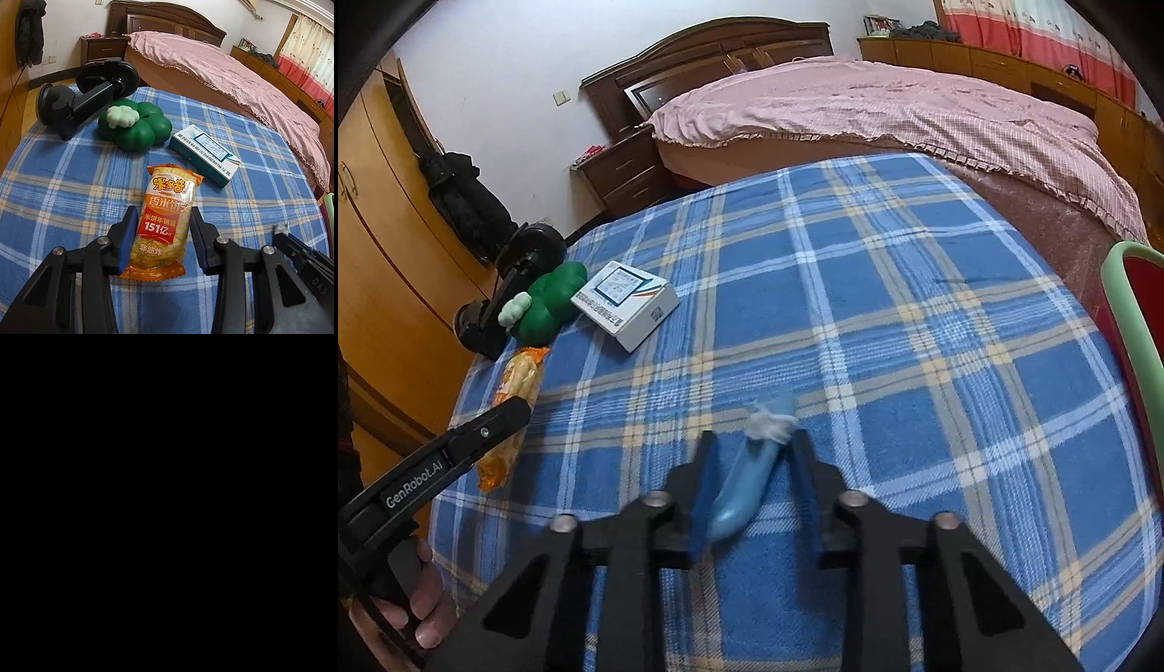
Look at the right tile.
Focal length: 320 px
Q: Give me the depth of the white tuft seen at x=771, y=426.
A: 12.6 cm.
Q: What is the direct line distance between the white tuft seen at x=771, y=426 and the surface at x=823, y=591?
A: 7.0 cm.
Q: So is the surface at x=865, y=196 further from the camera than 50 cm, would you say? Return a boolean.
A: False
